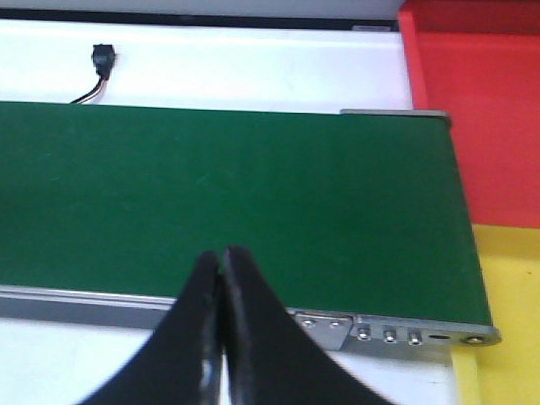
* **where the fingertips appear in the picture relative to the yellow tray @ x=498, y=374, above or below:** Above.
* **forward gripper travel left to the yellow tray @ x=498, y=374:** 14cm.
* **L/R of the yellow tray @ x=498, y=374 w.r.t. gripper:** Right.
